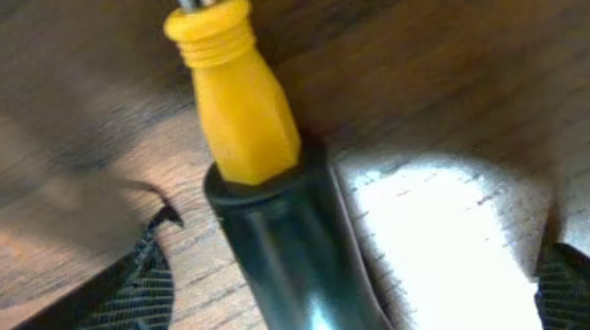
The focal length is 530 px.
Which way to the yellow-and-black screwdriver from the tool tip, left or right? left
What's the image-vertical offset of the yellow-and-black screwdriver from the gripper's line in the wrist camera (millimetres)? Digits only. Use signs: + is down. -31
